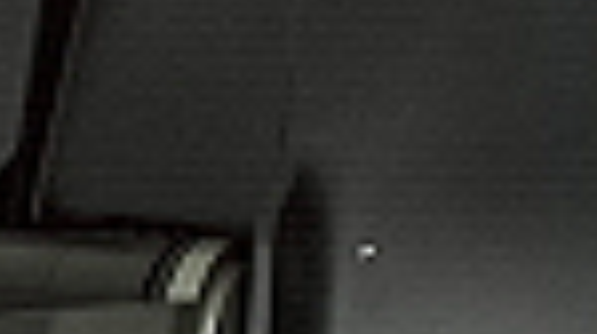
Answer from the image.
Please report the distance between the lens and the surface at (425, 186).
40.9 cm
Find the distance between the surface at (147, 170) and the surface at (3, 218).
10.1 cm
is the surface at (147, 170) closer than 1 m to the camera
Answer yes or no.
yes
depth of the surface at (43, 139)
50.8 cm
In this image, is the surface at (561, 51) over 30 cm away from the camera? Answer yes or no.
yes
